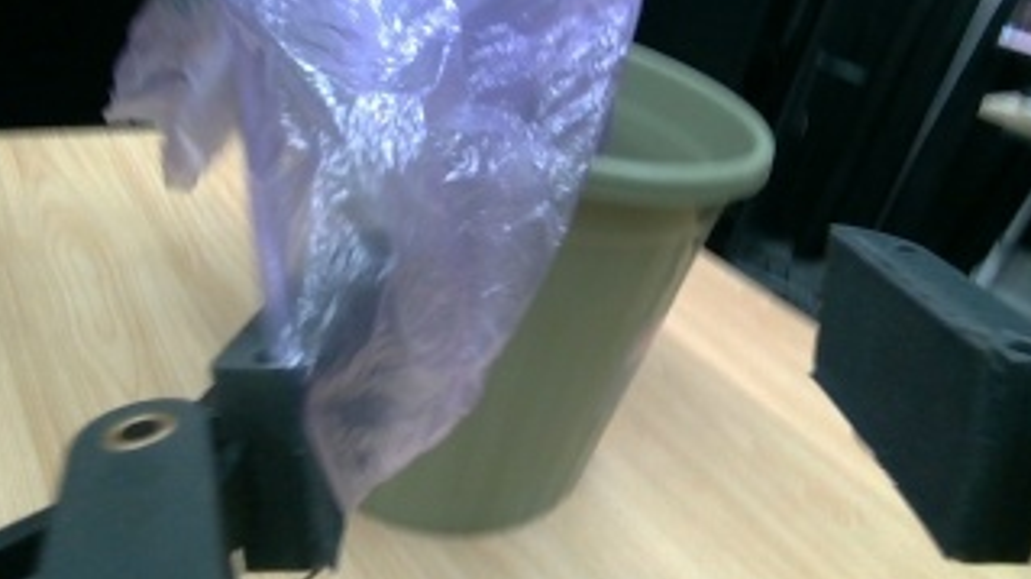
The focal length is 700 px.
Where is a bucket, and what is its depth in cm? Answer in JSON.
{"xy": [628, 263], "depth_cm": 25.4}
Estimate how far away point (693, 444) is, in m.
0.415
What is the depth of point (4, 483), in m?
0.286
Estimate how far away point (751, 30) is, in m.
1.615
